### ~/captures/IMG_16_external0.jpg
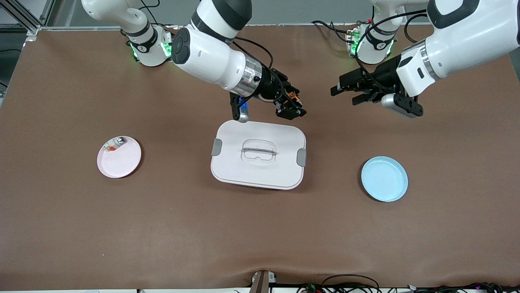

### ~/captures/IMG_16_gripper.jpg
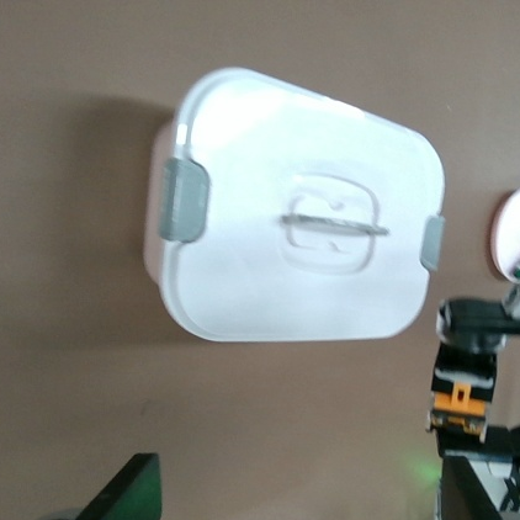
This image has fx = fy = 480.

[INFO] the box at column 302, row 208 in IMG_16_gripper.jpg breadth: 33.1 centimeters
